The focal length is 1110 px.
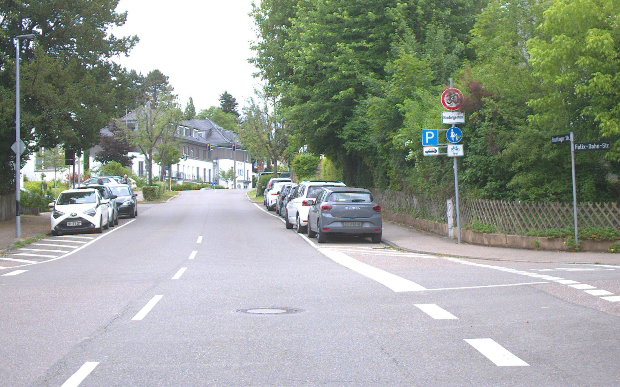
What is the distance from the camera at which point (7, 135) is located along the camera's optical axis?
138 ft

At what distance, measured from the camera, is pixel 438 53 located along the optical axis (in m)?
39.0

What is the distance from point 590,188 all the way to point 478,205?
114 inches

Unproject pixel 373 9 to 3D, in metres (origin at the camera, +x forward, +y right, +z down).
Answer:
(44.58, 2.62, -7.21)

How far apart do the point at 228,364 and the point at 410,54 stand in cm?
2997

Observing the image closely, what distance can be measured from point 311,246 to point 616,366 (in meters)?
20.1

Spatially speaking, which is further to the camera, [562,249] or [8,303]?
[562,249]

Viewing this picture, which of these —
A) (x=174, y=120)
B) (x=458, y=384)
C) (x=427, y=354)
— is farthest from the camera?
(x=174, y=120)

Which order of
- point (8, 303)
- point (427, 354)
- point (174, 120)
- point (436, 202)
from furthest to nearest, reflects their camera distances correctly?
point (174, 120) > point (436, 202) > point (8, 303) > point (427, 354)

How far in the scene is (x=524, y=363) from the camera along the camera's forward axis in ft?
29.4

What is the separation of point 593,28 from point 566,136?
2712 millimetres

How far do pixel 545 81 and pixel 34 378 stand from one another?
21.8 metres

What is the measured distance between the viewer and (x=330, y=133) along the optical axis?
4790 cm

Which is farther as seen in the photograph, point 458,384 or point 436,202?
point 436,202

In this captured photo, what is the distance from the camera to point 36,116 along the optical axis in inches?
1503

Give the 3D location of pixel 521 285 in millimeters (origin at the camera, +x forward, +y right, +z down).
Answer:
(15331, 2955, 1329)

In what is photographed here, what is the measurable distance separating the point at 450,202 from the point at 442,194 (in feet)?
2.93

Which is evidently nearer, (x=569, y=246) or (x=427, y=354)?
(x=427, y=354)

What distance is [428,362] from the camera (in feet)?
29.9

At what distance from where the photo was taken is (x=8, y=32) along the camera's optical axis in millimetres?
39132

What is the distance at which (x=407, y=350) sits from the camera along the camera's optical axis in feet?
31.9

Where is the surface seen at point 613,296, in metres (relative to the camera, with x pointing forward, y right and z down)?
(13.75, 3.80, 1.32)

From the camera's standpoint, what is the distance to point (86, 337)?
35.7ft
